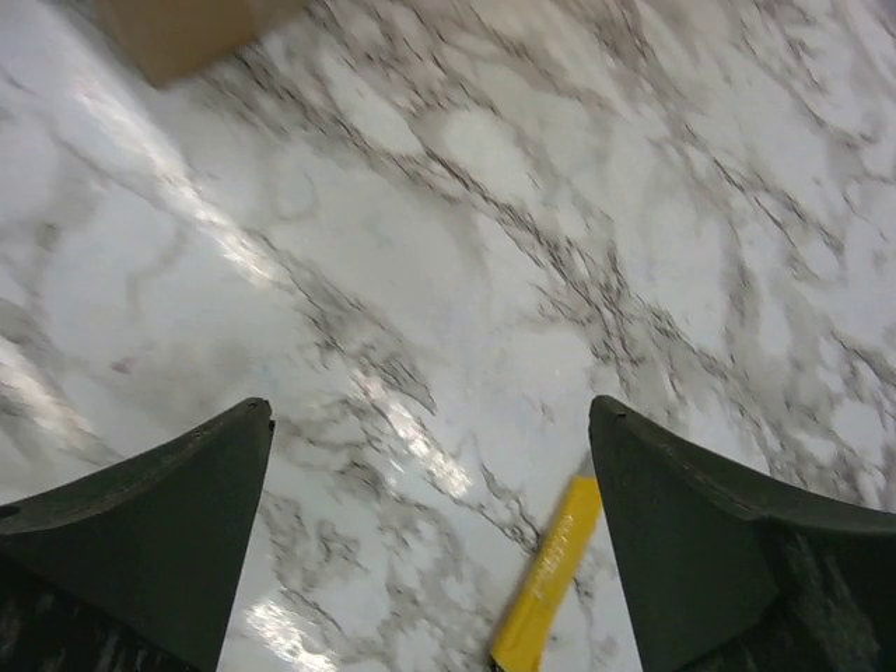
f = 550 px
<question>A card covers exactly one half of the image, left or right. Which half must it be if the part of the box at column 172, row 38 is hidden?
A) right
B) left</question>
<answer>B) left</answer>
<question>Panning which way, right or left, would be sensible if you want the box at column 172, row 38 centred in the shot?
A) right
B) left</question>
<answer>B) left</answer>
